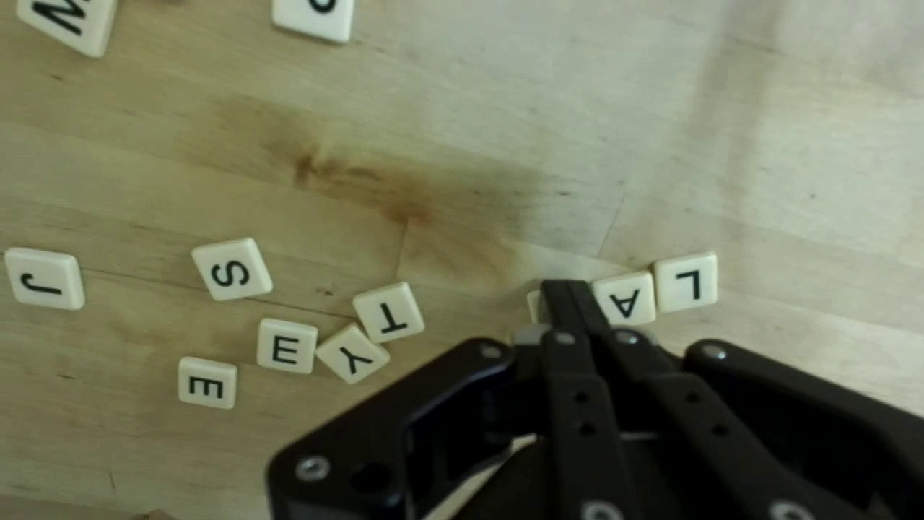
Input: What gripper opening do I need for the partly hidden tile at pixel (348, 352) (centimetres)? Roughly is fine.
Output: 2 cm
